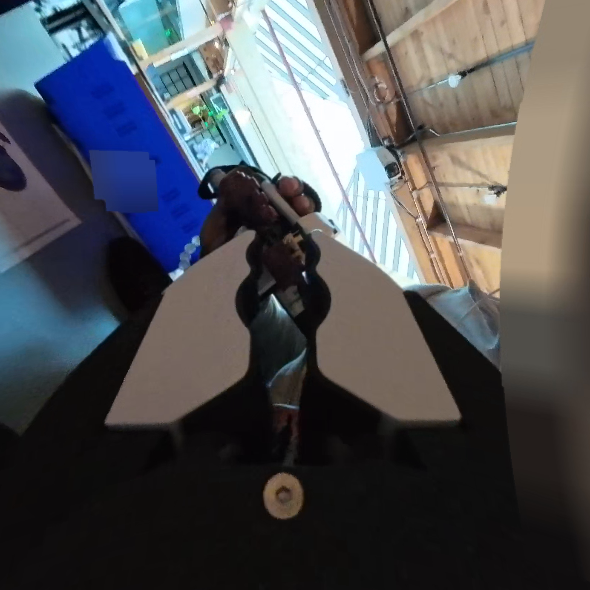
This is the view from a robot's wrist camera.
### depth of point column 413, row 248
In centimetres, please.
478.6

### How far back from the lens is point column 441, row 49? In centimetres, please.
319.8

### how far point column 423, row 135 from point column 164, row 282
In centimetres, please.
447.7

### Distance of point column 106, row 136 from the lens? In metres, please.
0.387

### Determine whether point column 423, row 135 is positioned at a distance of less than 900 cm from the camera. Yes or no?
Yes

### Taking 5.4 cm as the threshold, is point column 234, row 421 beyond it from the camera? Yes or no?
Yes

